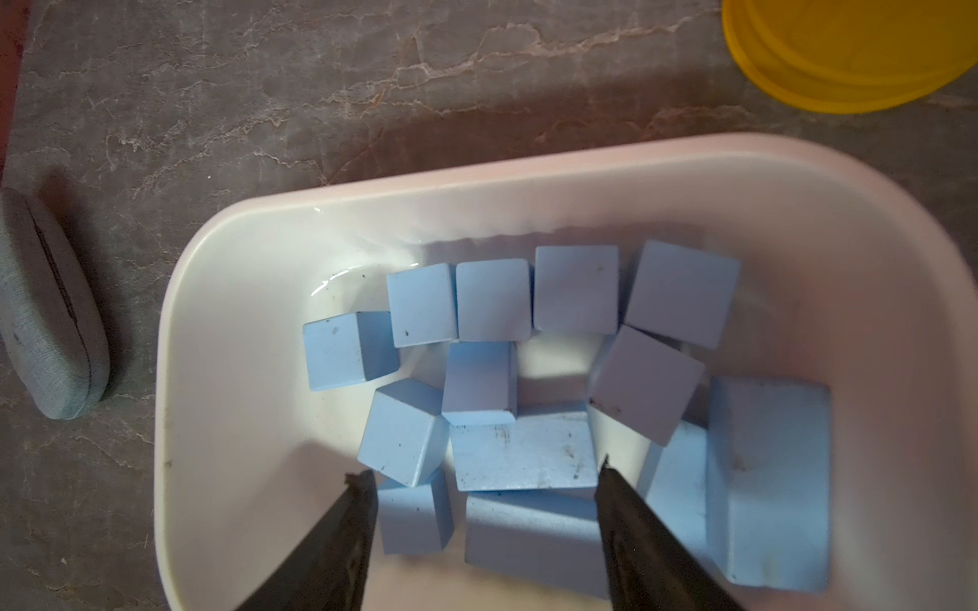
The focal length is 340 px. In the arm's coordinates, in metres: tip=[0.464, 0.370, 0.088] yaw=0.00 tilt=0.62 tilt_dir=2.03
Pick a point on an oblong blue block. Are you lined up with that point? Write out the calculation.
Oblong blue block: pixel (524, 450)
Going straight down, the gripper lands at: (521, 439)
Gap right in the picture ≈ 0.001 m
Gap up in the picture ≈ -0.005 m
Picture right, in the arm's axes = (cos(yaw), sin(yaw)) = (cos(0.00), sin(0.00)) = (1.000, 0.000)
Picture up, in the arm's axes = (-sin(yaw), cos(yaw)) = (0.000, 1.000)
Move = gap right × picture right + gap up × picture up = 0.001 × (1.000, 0.000) + (-0.005) × (0.000, 1.000) = (0.001, -0.005) m
Target = tip + move = (0.464, 0.370) + (0.001, -0.005) = (0.465, 0.365) m
Length of the move = √(0.001² + (-0.005)²) = 0.005 m
Lined up (within 0.02 m)? 0.005 < 0.02, so yes
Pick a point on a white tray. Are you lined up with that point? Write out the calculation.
White tray: pixel (477, 185)
Going straight down, the gripper lands at: (521, 439)
Gap right in the picture ≈ -0.003 m
Gap up in the picture ≈ 0.083 m
Picture right, in the arm's axes = (cos(yaw), sin(yaw)) = (cos(0.00), sin(0.00)) = (1.000, 0.000)
Picture up, in the arm's axes = (-sin(yaw), cos(yaw)) = (0.000, 1.000)
Move = gap right × picture right + gap up × picture up = -0.003 × (1.000, 0.000) + 0.083 × (0.000, 1.000) = (-0.003, 0.083) m
Target = tip + move = (0.464, 0.370) + (-0.003, 0.083) = (0.461, 0.453) m
Length of the move = √((-0.003)² + 0.083²) = 0.083 m
Lined up (within 0.02 m)? 0.083 ≥ 0.02, so no
